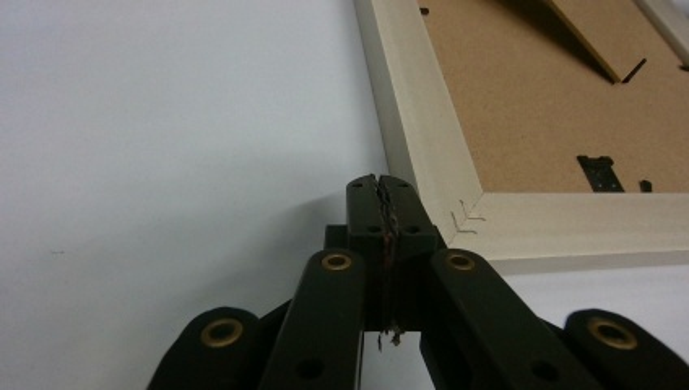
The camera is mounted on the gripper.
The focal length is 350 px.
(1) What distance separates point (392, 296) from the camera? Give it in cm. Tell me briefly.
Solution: Somewhere near 8.1 cm.
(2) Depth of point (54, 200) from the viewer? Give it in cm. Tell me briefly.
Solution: 10.5 cm from the camera.
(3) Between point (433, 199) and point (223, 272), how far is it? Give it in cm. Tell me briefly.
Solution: Approximately 6.6 cm.
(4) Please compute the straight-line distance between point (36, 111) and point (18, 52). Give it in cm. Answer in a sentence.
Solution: That's roughly 2.9 cm.
